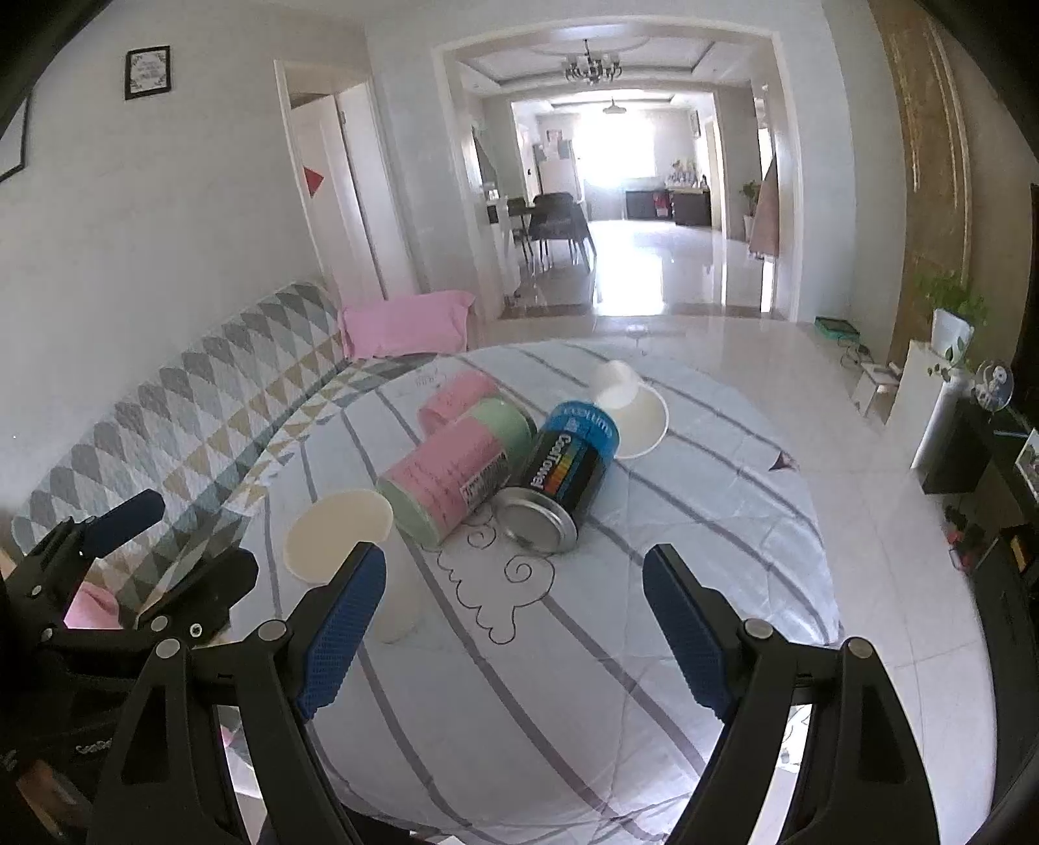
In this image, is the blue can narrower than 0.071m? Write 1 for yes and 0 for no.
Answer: 1
